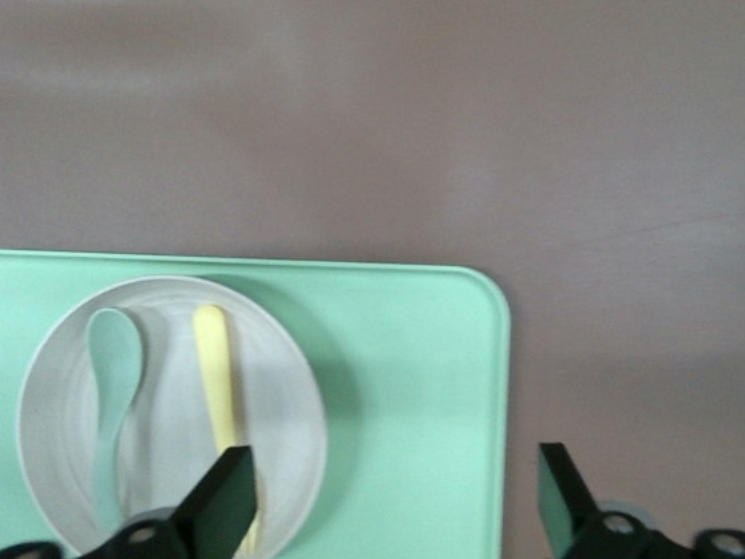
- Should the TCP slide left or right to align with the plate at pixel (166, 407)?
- left
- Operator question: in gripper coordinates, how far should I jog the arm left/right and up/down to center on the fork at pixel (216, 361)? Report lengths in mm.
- left by 127 millimetres, down by 20 millimetres
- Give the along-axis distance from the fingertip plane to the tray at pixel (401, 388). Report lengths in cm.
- 16.7 centimetres
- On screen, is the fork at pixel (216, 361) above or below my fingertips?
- above
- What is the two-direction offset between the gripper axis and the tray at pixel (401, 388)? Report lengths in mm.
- left by 7 millimetres, down by 37 millimetres
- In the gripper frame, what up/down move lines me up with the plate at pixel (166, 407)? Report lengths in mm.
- down by 53 millimetres
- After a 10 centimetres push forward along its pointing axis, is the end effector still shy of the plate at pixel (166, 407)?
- yes
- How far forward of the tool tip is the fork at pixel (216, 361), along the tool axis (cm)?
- 16.9 centimetres
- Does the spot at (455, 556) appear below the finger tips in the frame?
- yes
